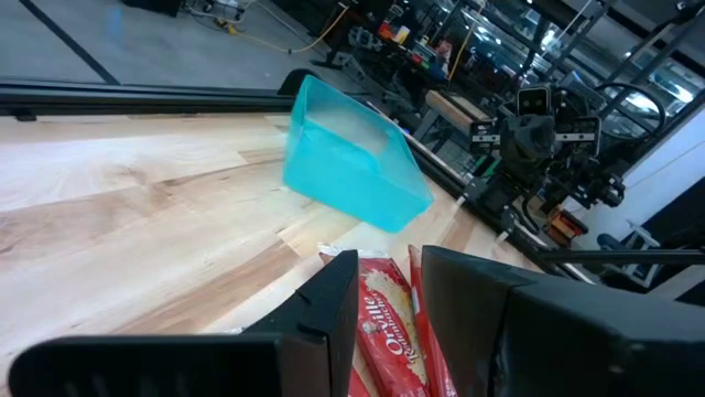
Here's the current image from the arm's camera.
how far do I still have to push forward to be even with the bag at column 388, row 320
Answer in cm. Format: JSON
Answer:
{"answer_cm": 16.5}
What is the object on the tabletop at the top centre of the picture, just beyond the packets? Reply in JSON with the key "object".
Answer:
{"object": "teal translucent plastic container"}
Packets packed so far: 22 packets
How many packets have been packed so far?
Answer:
22 packets
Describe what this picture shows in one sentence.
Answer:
A gripper's dark fingers reach over a wooden tabletop with red snack packets and a teal container on it, with a cluttered workshop behind.
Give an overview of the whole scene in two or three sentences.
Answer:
The view looks past two black gripper fingers onto a light wooden tabletop, where red wrapped packets lie near a blue-green plastic container. Black rails run along the table's edges, and some dark robotic equipment stands on the right. Beyond the table are a grey floor and a workspace crowded with equipment.
